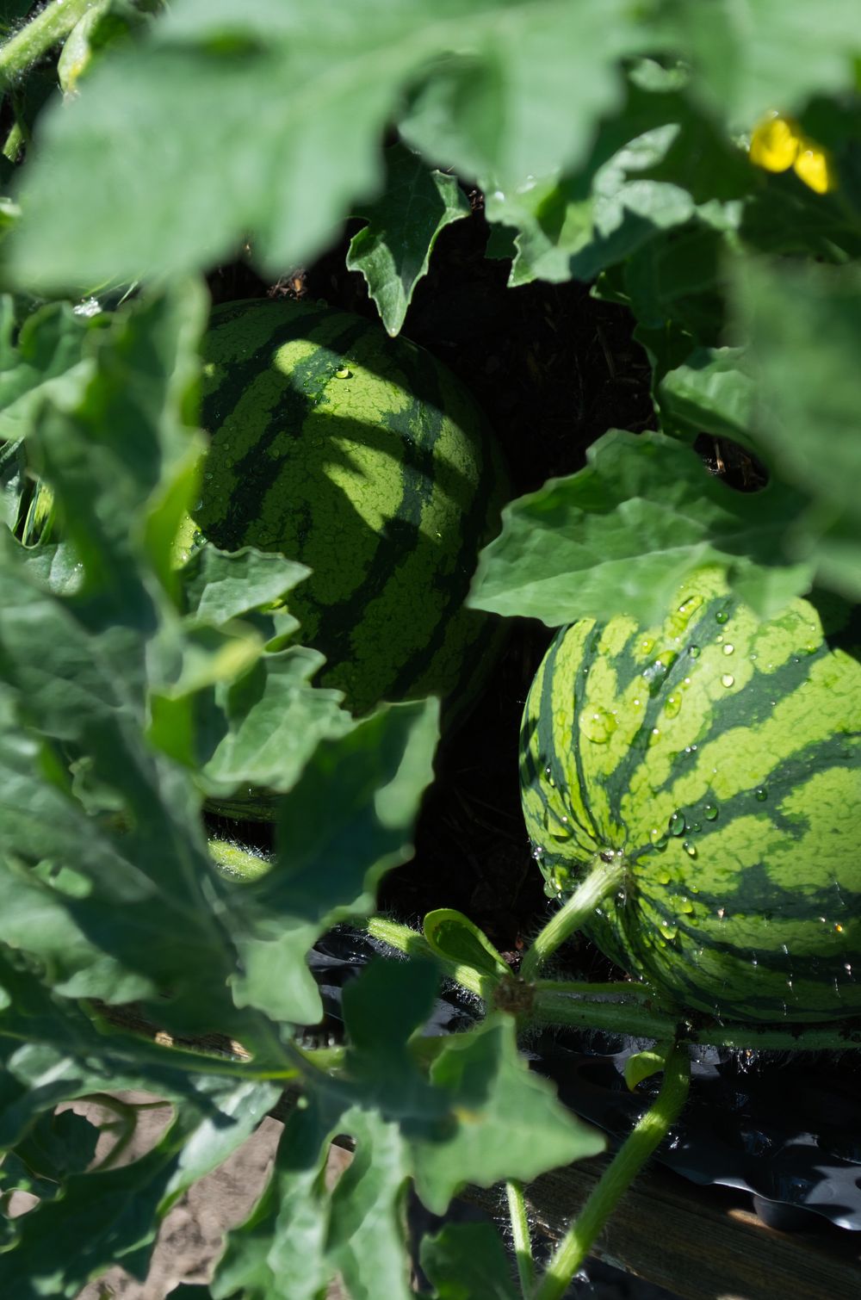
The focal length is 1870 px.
Can you tell how far the thick vine stem at [573, 912] is from the camera?
(A) 170 cm
(B) 79 cm
B
Is the watermelon leaf at [636, 538] farther from the camera than the watermelon at [353, 491]?
(A) Yes
(B) No
B
Find the distance between the yellow flower at [791, 152] and the camera.
(A) 67 cm
(B) 110 cm
A
Compare the depth of the surface at [722, 1111] and the surface at [814, 222]. Which is farther?
(A) the surface at [722, 1111]
(B) the surface at [814, 222]
A
Report the depth value at the surface at [74, 1045].
(A) 100 cm
(B) 67 cm
B
